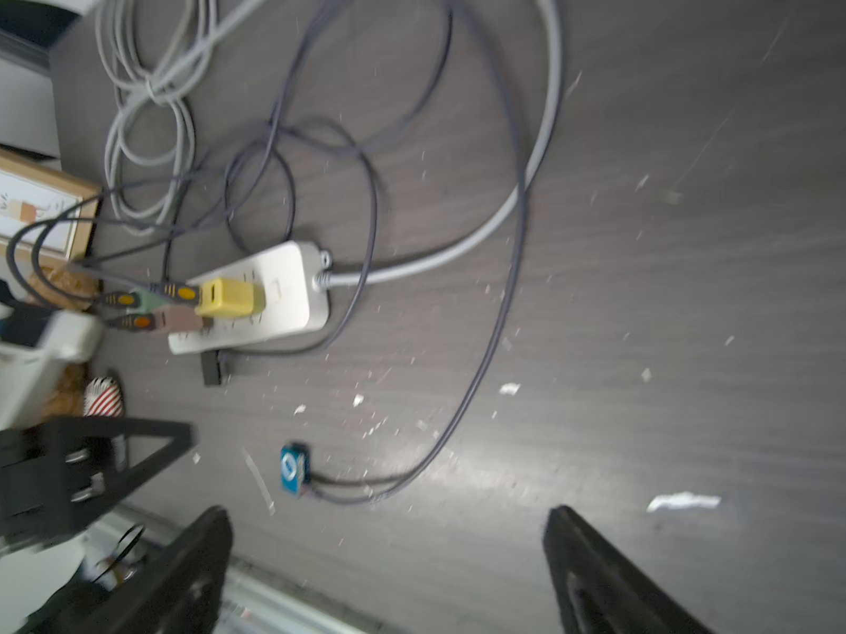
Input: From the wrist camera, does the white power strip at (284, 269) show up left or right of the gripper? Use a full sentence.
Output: To line up with the white power strip at (284, 269), the gripper must shift left.
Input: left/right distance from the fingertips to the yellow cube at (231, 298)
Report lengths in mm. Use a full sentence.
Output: The TCP must translate sideways to align with the yellow cube at (231, 298), by 139mm left.
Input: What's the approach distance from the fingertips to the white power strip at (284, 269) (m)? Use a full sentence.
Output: Along the gripper's pointing direction, the white power strip at (284, 269) lies ahead of the fingertips by 0.234m.
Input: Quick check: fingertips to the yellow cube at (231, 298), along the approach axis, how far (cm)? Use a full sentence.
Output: The yellow cube at (231, 298) lies ahead of the gripper tips, along the gripper axis, by 21.0cm.
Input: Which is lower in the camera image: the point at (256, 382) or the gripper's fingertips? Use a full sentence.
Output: In the camera image, the gripper's fingertips appear lower than the point at (256, 382).
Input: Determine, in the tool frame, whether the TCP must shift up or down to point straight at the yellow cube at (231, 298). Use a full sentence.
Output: To aim directly at the yellow cube at (231, 298), the end effector must shift, in its own frame, down.
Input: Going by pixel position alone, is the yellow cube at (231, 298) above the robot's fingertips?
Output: Yes.
